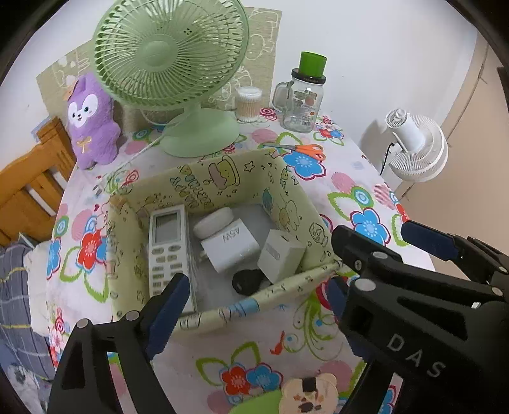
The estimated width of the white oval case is 22mm.
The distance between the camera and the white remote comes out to 183mm.
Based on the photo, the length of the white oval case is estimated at 52mm.
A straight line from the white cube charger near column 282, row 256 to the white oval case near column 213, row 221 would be 87mm long.
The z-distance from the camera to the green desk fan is 166mm.
